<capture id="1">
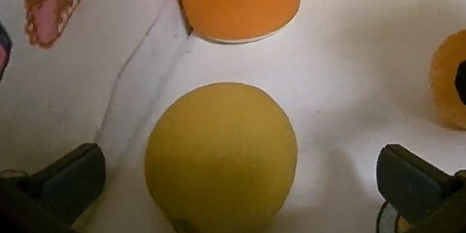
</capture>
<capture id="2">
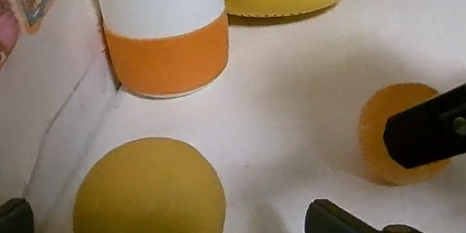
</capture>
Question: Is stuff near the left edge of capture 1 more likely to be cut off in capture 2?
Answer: yes

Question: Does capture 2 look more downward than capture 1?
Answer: no

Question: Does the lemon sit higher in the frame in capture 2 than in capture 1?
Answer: no

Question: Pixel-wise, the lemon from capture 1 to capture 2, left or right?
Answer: left

